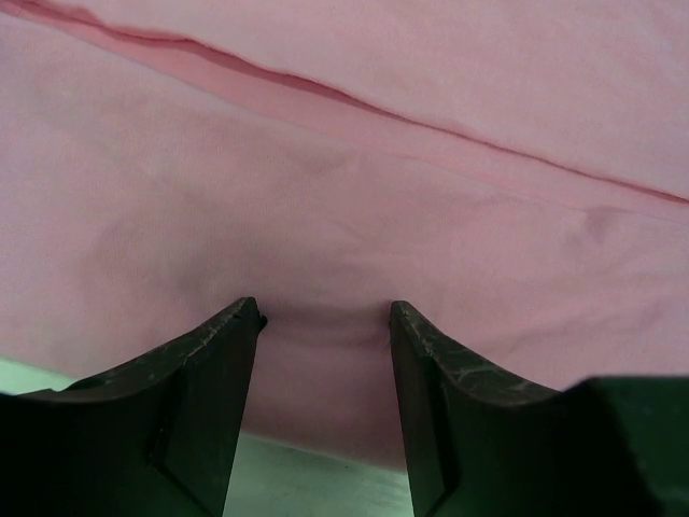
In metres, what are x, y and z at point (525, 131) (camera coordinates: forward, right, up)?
(0.157, 0.071, 0.049)

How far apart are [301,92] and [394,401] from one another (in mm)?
118

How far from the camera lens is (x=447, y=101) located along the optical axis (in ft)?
0.515

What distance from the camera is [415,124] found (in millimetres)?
157

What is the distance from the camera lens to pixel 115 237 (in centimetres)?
14.8

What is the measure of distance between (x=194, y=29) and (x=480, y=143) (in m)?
0.114

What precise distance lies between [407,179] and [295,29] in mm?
71

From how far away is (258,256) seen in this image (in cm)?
14.9

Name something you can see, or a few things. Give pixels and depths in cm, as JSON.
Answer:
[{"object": "cloth", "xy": [355, 162], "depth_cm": 15.3}]

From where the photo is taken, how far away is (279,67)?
0.511 feet

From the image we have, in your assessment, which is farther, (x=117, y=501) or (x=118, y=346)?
(x=118, y=346)

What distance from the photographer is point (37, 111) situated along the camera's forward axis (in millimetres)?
150

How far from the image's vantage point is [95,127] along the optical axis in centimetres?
15.0

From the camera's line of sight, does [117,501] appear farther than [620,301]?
No

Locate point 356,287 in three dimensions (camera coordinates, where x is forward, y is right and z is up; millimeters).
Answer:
(150, 7, -9)

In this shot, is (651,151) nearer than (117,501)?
No

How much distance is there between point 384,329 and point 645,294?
9.7cm

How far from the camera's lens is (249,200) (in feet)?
0.490
